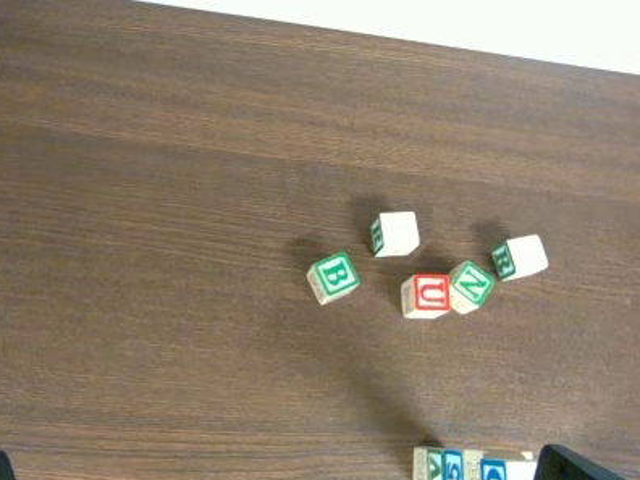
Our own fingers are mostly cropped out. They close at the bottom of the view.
Where does the pale block at 395,227 sit, left or right, with respect to the gripper? -> right
Where does the red-faced cube at 427,288 sit, left or right, with respect to the gripper? -> right
Where does the green-faced cube at 333,280 sit, left or right, with respect to the gripper? -> right
Distance the end effector must still advance to draw even with the pale block at 395,227? -> 0.346 m
